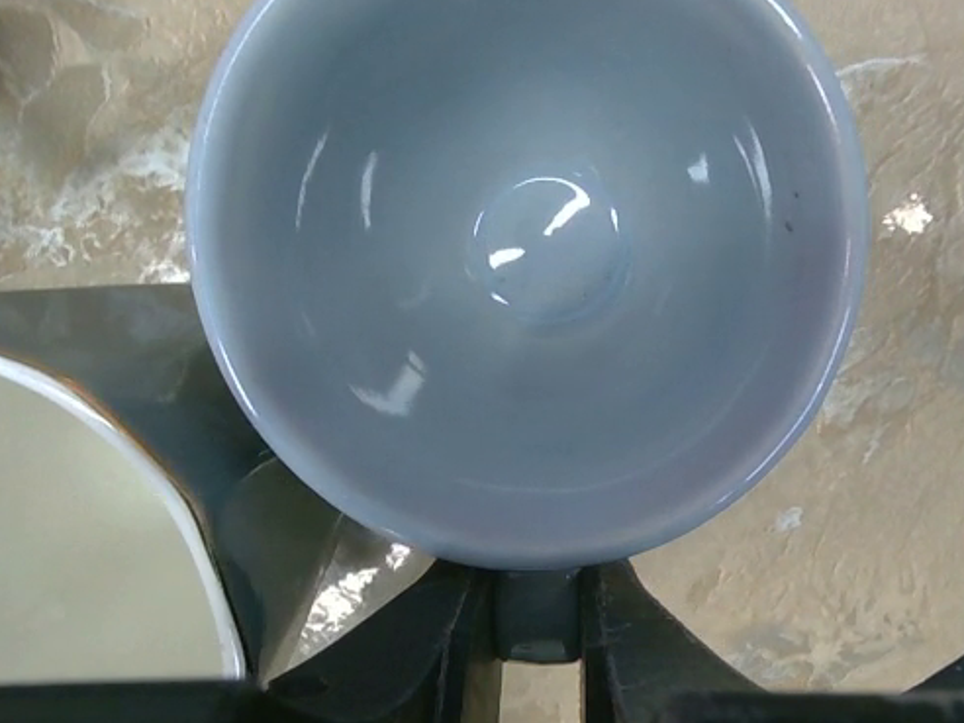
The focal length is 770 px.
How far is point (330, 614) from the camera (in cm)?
21.5
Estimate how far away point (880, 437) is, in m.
0.213
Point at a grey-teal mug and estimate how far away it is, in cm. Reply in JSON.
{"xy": [528, 226], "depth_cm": 15.3}
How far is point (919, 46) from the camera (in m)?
0.189
